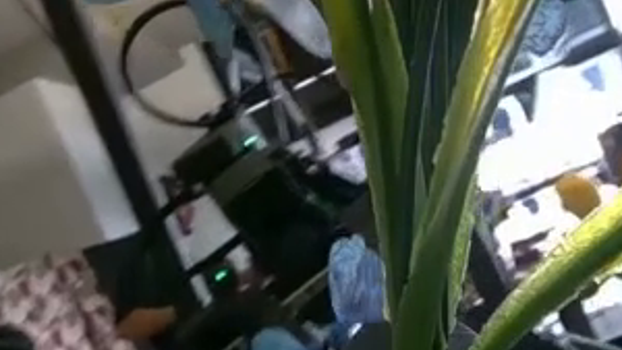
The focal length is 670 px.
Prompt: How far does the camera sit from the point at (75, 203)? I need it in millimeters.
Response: 3940 mm

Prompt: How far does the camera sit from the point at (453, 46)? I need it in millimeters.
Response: 101 mm

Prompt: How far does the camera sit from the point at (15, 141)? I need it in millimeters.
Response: 4067 mm

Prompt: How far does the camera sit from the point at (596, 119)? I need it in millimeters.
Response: 4247 mm

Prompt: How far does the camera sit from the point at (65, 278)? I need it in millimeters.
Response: 3820 mm

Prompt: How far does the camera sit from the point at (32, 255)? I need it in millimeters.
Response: 3983 mm

